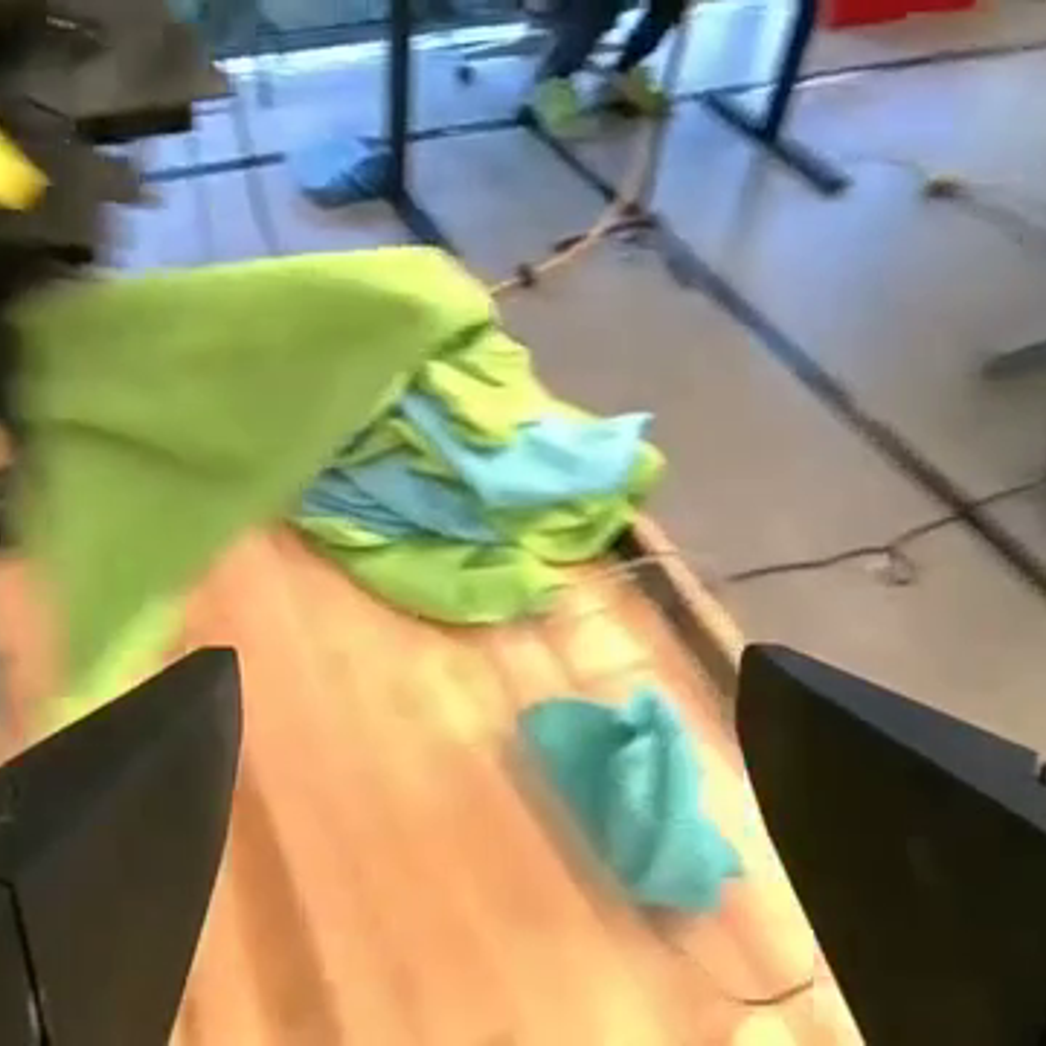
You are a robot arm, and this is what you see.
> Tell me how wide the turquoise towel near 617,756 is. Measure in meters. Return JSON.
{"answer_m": 0.08}
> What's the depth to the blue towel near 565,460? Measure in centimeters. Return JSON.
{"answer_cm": 71}
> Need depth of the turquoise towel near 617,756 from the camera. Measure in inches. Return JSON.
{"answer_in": 22}
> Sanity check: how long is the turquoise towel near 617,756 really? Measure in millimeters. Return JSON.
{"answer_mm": 140}
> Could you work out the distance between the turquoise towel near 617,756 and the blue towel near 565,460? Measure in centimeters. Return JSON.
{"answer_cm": 24}
